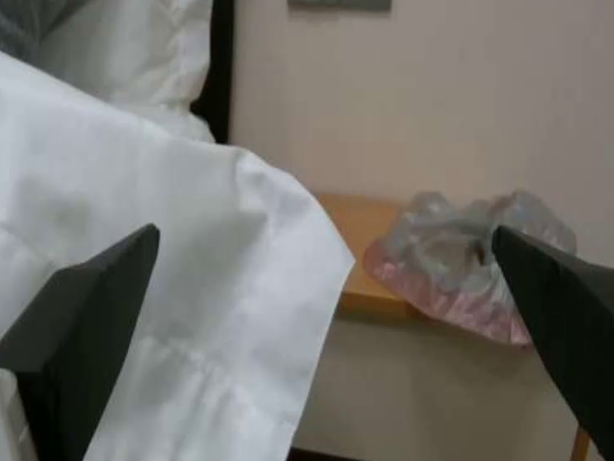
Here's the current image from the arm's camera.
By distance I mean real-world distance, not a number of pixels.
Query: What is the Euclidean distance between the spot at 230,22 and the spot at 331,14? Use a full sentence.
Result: The estimated distance from the spot at 331,14 to the spot at 230,22 is 17.0 cm.
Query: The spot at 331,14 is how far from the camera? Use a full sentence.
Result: Relative to the camera, the spot at 331,14 sits at a depth of 67.5 cm.
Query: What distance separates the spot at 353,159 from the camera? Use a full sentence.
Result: The spot at 353,159 is at a depth of 72.1 cm.
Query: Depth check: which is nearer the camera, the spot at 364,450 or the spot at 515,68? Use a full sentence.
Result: Between the spot at 364,450 and the spot at 515,68, the one that comes first in depth is the spot at 364,450.
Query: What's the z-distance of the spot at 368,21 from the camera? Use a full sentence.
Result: The spot at 368,21 lies at roughly 67.3 cm from the camera.
